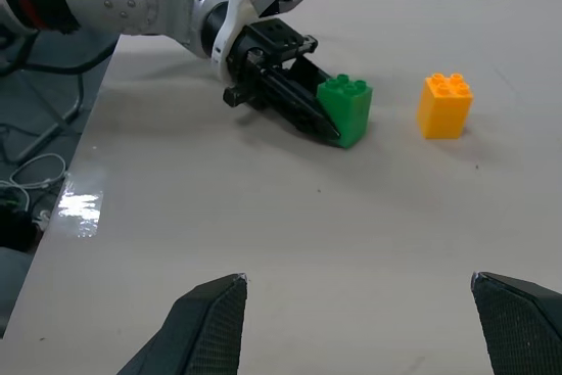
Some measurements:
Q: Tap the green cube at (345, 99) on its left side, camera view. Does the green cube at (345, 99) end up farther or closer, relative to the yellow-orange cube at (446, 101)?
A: closer
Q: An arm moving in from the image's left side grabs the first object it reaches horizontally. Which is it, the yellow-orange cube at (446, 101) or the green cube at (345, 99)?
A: the green cube
